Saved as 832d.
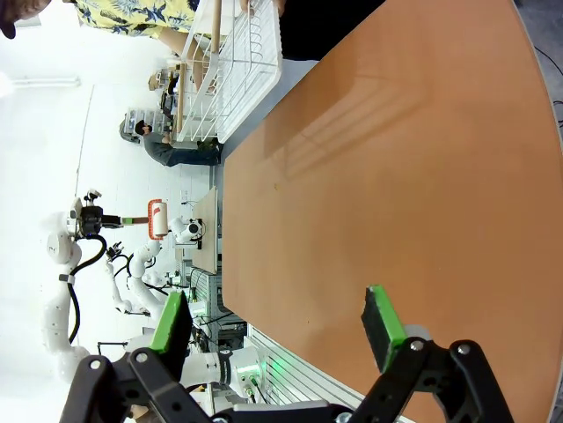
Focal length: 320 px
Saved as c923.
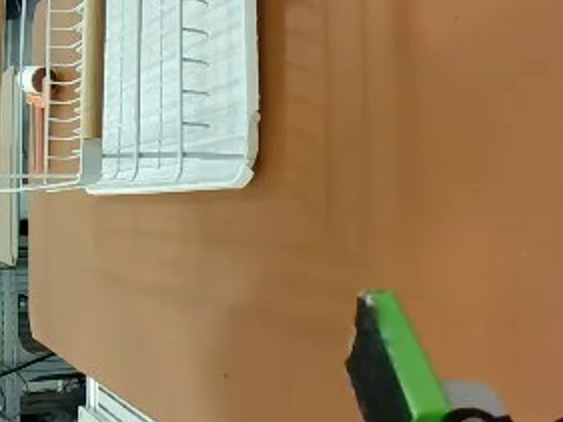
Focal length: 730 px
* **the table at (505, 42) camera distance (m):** 0.37
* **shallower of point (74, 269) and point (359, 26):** point (359, 26)
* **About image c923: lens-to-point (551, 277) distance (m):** 0.35
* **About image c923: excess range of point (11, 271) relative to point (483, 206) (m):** 1.61
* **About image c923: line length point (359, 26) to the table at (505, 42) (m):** 0.14
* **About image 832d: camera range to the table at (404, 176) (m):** 0.40
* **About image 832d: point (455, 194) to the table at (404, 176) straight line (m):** 0.09
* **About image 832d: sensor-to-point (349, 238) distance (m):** 0.52
